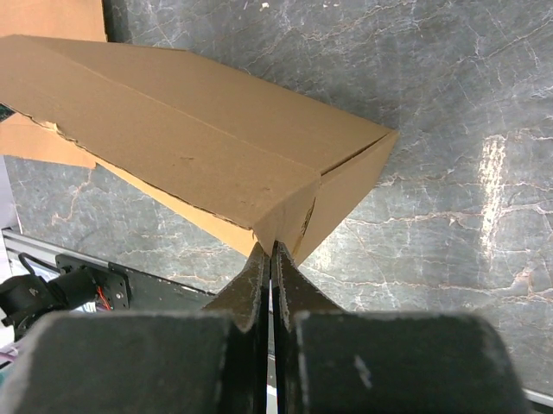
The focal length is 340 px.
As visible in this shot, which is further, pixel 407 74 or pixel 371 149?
pixel 407 74

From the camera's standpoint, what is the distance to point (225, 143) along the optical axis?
0.184 meters

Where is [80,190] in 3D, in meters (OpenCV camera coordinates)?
(-0.327, -0.029, 0.565)

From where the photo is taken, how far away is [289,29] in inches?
13.08

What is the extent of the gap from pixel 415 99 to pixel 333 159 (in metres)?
0.151

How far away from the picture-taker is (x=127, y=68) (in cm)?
25.0

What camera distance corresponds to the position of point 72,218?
598mm

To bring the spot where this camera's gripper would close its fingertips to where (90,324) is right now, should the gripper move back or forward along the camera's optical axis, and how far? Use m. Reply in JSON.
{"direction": "back", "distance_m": 0.116}

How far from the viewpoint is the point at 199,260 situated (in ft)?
1.545

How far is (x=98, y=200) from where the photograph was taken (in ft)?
1.793

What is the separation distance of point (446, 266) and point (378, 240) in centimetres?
6.6

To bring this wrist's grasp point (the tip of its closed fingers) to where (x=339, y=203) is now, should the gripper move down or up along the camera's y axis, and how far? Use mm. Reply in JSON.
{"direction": "up", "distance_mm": 21}

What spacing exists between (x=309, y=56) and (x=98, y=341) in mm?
342

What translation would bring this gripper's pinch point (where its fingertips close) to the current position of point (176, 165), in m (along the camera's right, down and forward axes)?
(-0.046, -0.039, 0.016)

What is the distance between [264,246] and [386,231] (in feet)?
0.746

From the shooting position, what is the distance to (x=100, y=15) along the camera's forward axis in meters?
0.408

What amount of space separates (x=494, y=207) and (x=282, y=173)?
0.220 meters

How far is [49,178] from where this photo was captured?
0.601 meters

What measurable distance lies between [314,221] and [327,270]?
0.199 metres

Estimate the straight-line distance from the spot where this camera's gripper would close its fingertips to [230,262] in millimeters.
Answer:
305

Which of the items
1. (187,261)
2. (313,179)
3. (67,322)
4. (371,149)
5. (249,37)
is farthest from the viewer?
(187,261)

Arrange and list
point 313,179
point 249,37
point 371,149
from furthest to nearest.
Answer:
point 249,37
point 371,149
point 313,179

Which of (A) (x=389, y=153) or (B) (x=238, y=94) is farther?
(A) (x=389, y=153)

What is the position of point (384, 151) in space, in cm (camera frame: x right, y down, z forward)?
(9.1, -4.7, 28.2)

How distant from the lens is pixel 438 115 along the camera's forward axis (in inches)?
11.40

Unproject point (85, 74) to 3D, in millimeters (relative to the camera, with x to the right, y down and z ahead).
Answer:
(-125, -88, 221)
